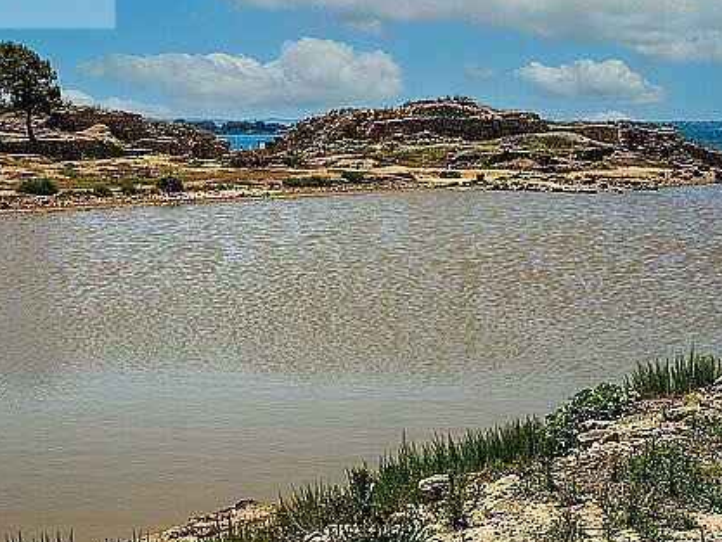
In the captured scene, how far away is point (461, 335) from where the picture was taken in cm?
1420

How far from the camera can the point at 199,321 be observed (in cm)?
1551

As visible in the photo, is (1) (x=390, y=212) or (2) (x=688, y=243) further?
(1) (x=390, y=212)

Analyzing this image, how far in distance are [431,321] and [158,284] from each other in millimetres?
6214

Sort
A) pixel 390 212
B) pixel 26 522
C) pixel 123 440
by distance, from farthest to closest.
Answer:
pixel 390 212 → pixel 123 440 → pixel 26 522

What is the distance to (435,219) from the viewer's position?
105 ft

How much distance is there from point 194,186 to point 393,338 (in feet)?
89.2

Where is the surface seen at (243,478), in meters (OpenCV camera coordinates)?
(-0.98, 1.73, 8.64)

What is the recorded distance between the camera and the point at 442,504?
7.24 metres

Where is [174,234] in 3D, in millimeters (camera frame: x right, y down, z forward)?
(-4953, -965, 27393)

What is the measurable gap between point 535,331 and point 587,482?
22.8ft

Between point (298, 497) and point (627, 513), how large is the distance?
7.89ft

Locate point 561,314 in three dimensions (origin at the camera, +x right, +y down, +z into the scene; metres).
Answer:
(3.04, 0.65, 15.58)

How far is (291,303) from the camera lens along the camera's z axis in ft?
55.3

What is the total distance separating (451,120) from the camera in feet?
202

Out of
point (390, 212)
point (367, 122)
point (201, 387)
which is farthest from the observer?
point (367, 122)

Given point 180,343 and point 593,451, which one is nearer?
point 593,451

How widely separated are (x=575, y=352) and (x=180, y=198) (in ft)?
86.3

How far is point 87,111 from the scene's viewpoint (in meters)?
57.6

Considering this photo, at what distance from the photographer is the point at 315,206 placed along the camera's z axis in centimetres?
3614

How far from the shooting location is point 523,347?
13.3m

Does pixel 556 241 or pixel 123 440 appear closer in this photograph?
pixel 123 440

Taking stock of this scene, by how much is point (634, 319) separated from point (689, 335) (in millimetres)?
1321
